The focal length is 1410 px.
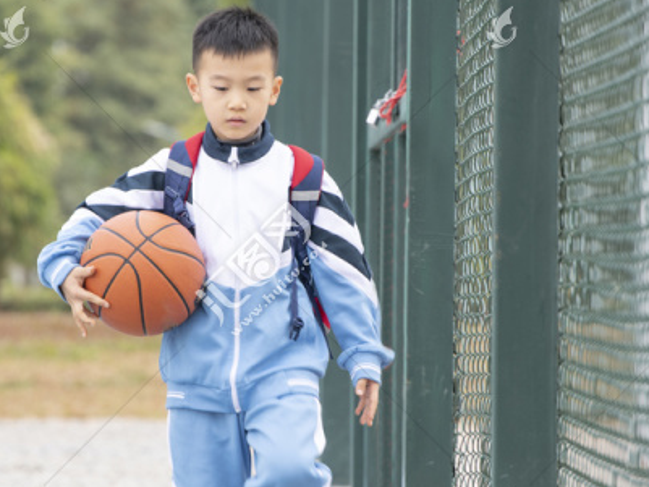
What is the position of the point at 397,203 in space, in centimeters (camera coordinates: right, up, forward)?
(24, 14, 474)

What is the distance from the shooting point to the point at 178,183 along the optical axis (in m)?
3.84

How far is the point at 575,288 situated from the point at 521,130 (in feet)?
1.07

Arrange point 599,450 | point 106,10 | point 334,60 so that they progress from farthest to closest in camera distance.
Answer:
point 106,10, point 334,60, point 599,450

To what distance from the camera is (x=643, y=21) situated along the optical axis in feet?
7.59

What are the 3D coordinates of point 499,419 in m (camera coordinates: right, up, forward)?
(0.34, -0.34, 2.75)

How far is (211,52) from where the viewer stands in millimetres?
3697

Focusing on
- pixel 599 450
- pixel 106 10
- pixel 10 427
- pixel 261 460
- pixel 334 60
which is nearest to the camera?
pixel 599 450

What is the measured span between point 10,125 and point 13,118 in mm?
138

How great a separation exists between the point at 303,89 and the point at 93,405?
7157 mm

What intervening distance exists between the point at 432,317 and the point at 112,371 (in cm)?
1382

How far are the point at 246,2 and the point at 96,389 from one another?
4.72 meters

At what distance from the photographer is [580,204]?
8.96 feet

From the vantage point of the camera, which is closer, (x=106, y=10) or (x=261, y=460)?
(x=261, y=460)

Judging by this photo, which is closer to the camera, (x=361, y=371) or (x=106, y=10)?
(x=361, y=371)

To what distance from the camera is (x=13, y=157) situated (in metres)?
25.8

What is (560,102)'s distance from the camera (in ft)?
9.28

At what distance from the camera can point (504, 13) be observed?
9.09 ft

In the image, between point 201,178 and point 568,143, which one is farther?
point 201,178

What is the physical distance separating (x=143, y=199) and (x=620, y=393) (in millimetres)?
1781

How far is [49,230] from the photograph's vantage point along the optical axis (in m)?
27.7

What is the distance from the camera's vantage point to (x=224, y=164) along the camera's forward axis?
383 centimetres

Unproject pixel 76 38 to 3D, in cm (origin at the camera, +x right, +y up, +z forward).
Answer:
(-874, 726, 4964)
